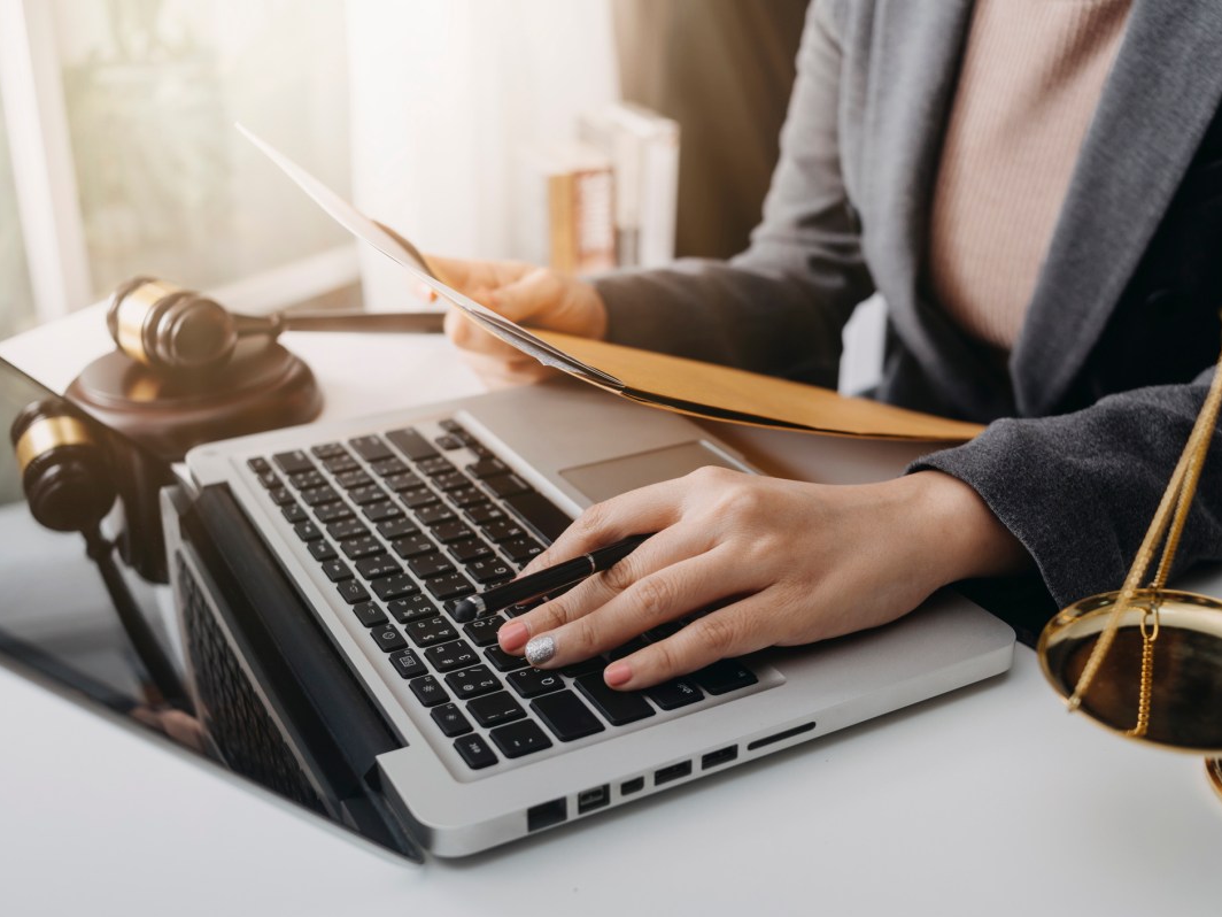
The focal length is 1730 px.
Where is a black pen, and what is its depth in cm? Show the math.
Pixel: (546, 580)
Edges: (453, 616), (649, 538)
Span in pixels = √((649 - 453)² + (616 - 538)²) = 211 px
Physical span ≈ 7.5 cm
Depth = focal length · physical span / span in pixels = 1730 · 7.5 / 211 = 61.5 cm
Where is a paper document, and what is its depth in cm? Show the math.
Pixel: (646, 367)
Edges: (244, 130), (966, 439)
Span in pixels = √((966 - 244)² + (439 - 130)²) = 785 px
Physical span ≈ 33.1 cm
Depth = focal length · physical span / span in pixels = 1730 · 33.1 / 785 = 72.9 cm
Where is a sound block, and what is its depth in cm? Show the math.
Pixel: (198, 398)
Edges: (71, 400), (319, 392)
Span in pixels = √((319 - 71)² + (400 - 392)²) = 248 px
Physical span ≈ 12.2 cm
Depth = focal length · physical span / span in pixels = 1730 · 12.2 / 248 = 85.1 cm
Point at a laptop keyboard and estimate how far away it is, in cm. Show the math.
Pixel: (438, 560)
Edges: (285, 453), (611, 733)
Span in pixels = √((611 - 285)² + (733 - 453)²) = 430 px
Physical span ≈ 16.8 cm
Depth = focal length · physical span / span in pixels = 1730 · 16.8 / 430 = 67.6 cm
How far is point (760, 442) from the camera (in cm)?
80.4
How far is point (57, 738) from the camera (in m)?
0.612
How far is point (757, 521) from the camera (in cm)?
62.1
